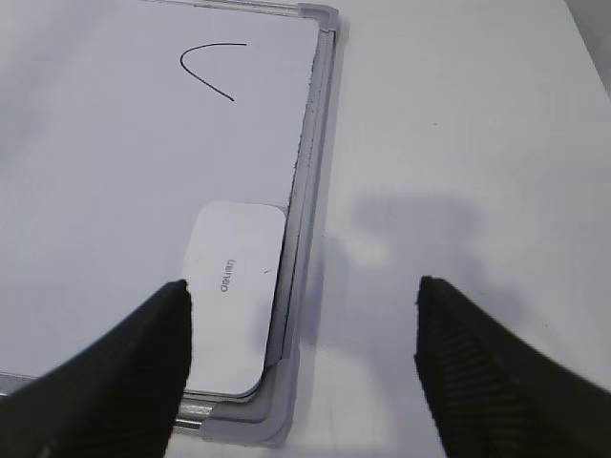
depth at the eraser at (x=232, y=296): 28.6 cm
distance the eraser at (x=232, y=296) to the spot at pixel (x=543, y=299): 22.3 cm
the spot at pixel (x=543, y=299) observed depth: 34.1 cm
the spot at pixel (x=39, y=218) / the spot at pixel (x=516, y=196) distance: 38.1 cm
Euclidean the spot at pixel (x=556, y=441)–the spot at pixel (x=136, y=210): 34.8 cm
camera proximity the spot at pixel (x=445, y=69) vs the spot at pixel (x=39, y=218): The spot at pixel (x=39, y=218)
